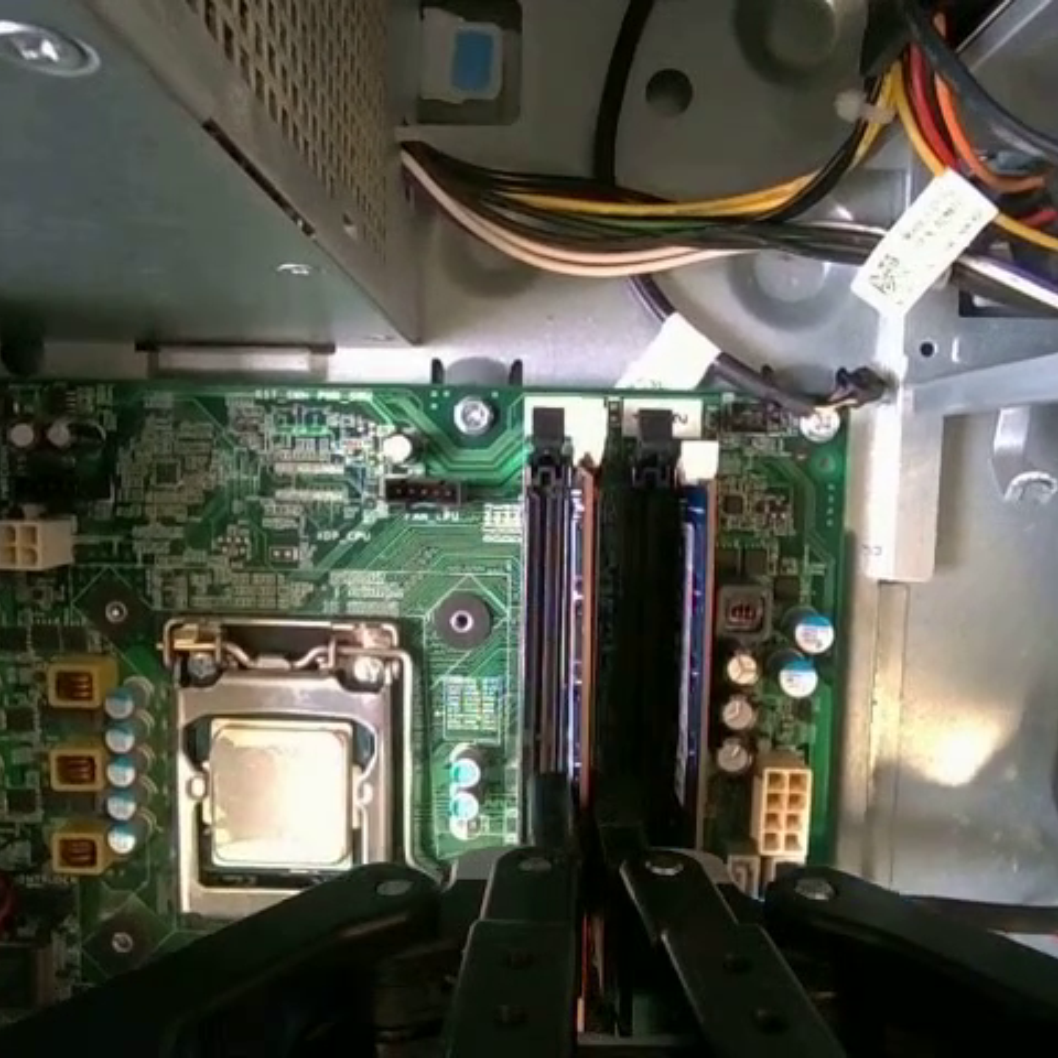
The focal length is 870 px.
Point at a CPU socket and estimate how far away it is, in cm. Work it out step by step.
Pixel: (287, 737)
Opposite edges: (178, 770), (396, 757)
Apparent span = sqrt((396 - 178)^2 + (770 - 757)^2) = 218 px
Real span: about 4.6 cm
Distance = focal length * real span / apparent span = 870 * 4.6 / 218 = 18.4 cm
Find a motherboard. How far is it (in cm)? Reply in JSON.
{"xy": [170, 651], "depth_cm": 18.5}
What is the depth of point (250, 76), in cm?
7.6
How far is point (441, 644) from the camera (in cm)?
18.6
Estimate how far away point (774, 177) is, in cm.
18.6
